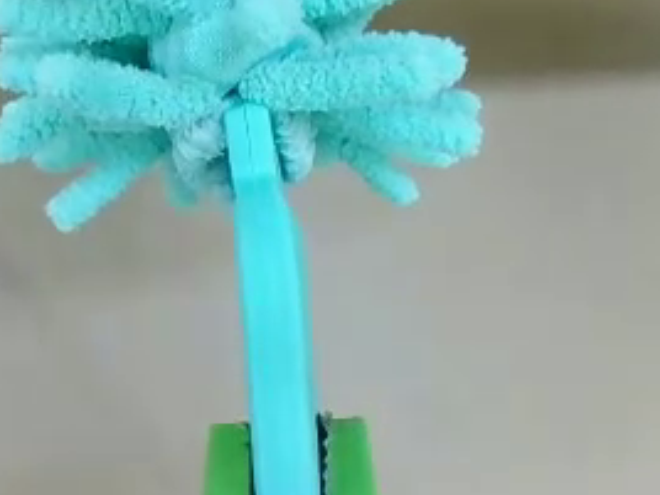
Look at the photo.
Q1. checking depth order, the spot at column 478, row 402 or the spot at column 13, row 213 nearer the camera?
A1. the spot at column 13, row 213

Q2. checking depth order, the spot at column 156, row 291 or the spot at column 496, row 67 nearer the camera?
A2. the spot at column 156, row 291

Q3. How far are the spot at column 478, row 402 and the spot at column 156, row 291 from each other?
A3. 14.8 centimeters

